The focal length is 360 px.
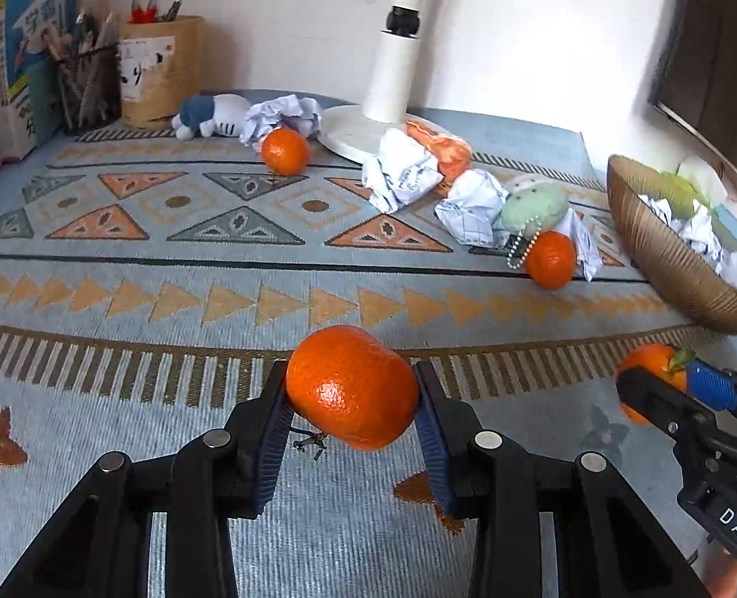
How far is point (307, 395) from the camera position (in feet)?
0.309

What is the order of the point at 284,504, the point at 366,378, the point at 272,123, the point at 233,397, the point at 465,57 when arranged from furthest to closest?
1. the point at 465,57
2. the point at 272,123
3. the point at 233,397
4. the point at 284,504
5. the point at 366,378

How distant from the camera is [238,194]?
0.241 meters

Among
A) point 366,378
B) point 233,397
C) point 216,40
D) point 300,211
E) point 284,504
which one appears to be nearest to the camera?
point 366,378

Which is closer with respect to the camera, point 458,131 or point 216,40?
point 216,40

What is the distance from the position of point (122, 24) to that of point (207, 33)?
4.50 inches

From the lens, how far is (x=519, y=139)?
441 mm

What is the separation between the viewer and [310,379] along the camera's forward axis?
0.094m

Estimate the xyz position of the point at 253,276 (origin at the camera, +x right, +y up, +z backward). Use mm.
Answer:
(-62, 12, -189)

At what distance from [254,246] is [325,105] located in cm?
26.8

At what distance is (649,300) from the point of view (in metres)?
0.257

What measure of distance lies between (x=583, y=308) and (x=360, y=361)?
0.205 m

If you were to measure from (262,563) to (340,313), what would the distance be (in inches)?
4.85

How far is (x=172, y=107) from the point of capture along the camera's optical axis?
11.47 inches

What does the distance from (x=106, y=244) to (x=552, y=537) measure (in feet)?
0.937

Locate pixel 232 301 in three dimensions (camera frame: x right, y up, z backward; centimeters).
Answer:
(-6.9, -0.2, -17.4)

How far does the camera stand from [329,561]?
0.102m

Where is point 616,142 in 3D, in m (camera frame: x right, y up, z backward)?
(0.436, 0.262, -0.476)

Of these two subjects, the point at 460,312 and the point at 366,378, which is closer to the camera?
the point at 366,378

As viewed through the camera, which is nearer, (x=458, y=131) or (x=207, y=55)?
(x=207, y=55)

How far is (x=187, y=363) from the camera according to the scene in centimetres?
14.4

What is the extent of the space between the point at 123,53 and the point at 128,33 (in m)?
0.023

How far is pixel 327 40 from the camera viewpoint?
0.342 metres
